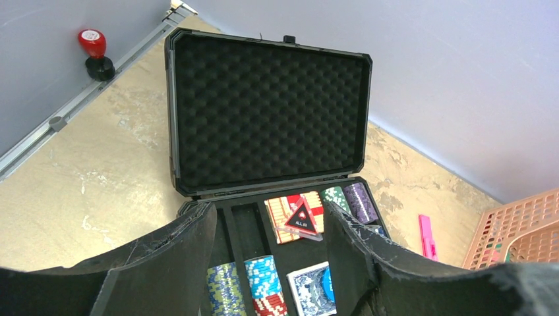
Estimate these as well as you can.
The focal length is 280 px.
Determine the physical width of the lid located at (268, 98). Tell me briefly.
Somewhere near 8.3 inches.

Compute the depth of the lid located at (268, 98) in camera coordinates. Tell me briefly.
16.9 inches from the camera.

